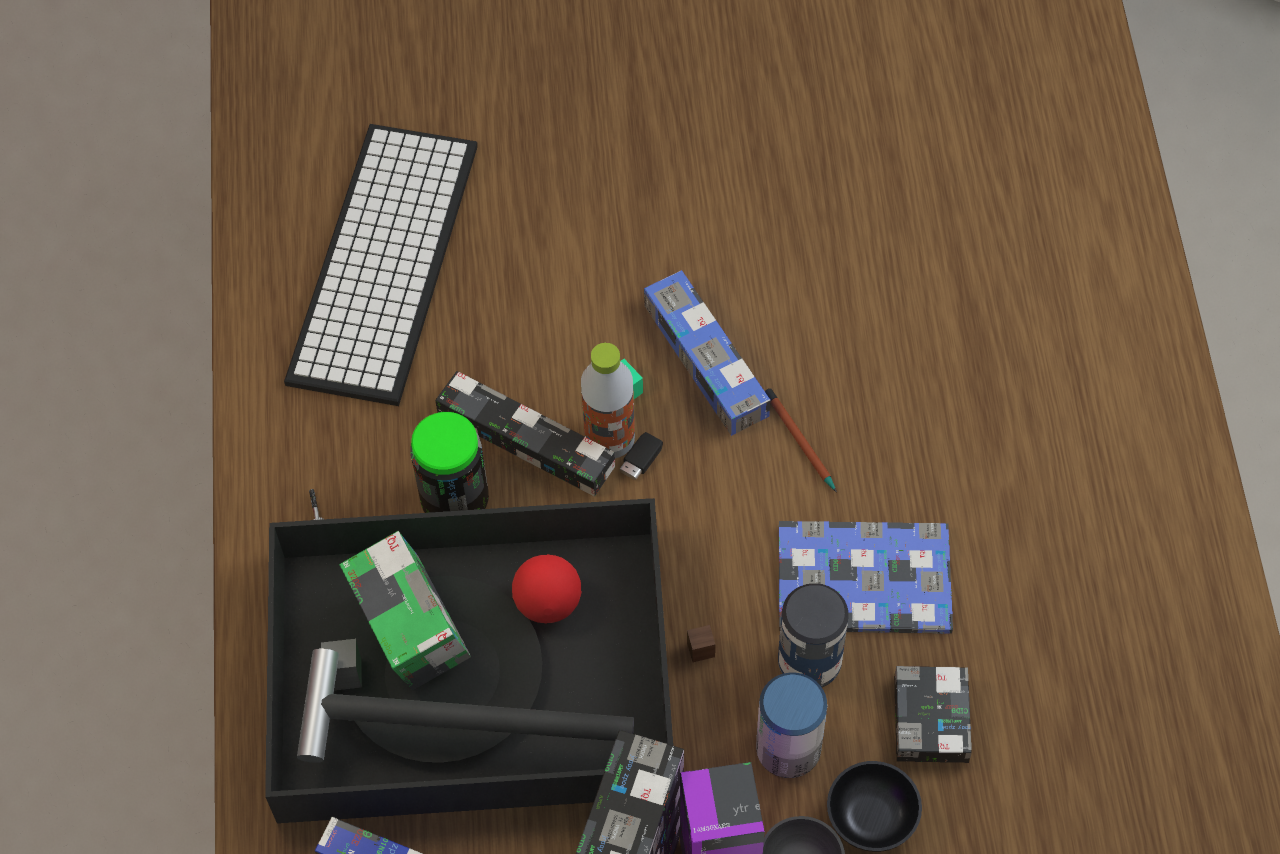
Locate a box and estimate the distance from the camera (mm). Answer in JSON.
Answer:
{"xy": [720, 811], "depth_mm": 2159}

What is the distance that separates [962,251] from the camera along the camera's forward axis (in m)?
2.686

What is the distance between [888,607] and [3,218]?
1899 mm

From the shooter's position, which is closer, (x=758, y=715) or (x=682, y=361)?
(x=758, y=715)

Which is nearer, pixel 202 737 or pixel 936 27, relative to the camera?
pixel 936 27

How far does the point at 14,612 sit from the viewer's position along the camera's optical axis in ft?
11.243

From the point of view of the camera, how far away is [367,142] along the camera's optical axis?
2.756 meters

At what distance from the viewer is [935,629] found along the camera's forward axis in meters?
2.446

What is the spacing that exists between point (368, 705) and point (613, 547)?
32.8cm

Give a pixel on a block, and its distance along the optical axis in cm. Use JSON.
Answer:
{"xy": [346, 663], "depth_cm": 238.4}

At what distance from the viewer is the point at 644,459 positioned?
2.545 m

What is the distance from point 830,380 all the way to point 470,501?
1.403ft

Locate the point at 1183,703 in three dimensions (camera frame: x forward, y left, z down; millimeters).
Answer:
(2412, -555, 282)

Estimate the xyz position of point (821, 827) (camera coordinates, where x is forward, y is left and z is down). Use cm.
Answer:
(232.8, -17.9, 39.5)

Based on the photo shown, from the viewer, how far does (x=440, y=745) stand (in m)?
2.386

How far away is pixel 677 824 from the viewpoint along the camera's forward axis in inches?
90.44

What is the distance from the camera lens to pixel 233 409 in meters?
2.599

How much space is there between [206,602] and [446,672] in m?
1.085

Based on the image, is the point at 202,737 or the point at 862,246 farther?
the point at 202,737
